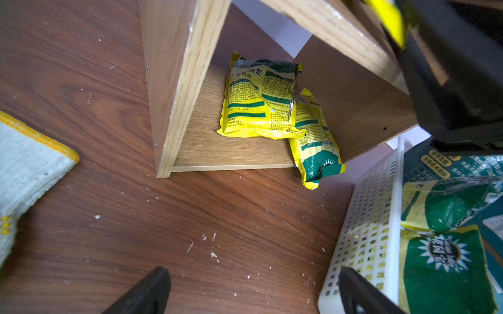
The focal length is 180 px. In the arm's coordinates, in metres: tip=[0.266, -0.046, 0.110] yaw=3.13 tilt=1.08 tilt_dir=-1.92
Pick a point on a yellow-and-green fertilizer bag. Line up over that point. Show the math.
Yellow-and-green fertilizer bag: at (259, 102)
Spot straight below the gripper: (196, 267)
Gap right in the image ≈ 0.034 m
Gap up in the image ≈ 0.166 m
Image right, in the arm's axes = (cos(yaw), sin(yaw)) = (cos(3.13), sin(3.13)) = (-1.000, 0.012)
Image up, in the arm's axes = (-sin(yaw), cos(yaw)) = (-0.012, -1.000)
Move = gap right × image right + gap up × image up = 0.034 × (-1.000, 0.012) + 0.166 × (-0.012, -1.000) = (-0.036, -0.166) m
Goal = tip + move = (0.266, -0.046) + (-0.036, -0.166) = (0.230, -0.212) m
Length of the move = √((-0.036)² + (-0.166)²) = 0.170 m
Lined up already (within 0.02 m)? 0.170 ≥ 0.02, so no
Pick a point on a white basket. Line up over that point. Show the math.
White basket: at (367, 249)
Spot straight below the gripper: (196, 267)
Gap right in the image ≈ 0.163 m
Gap up in the image ≈ 0.016 m
Image right, in the arm's axes = (cos(yaw), sin(yaw)) = (cos(3.13), sin(3.13)) = (-1.000, 0.012)
Image up, in the arm's axes = (-sin(yaw), cos(yaw)) = (-0.012, -1.000)
Move = gap right × image right + gap up × image up = 0.163 × (-1.000, 0.012) + 0.016 × (-0.012, -1.000) = (-0.163, -0.014) m
Goal = tip + move = (0.266, -0.046) + (-0.163, -0.014) = (0.103, -0.060) m
Length of the move = √((-0.163)² + (-0.014)²) = 0.164 m
Lined up already (within 0.02 m)? 0.164 ≥ 0.02, so no
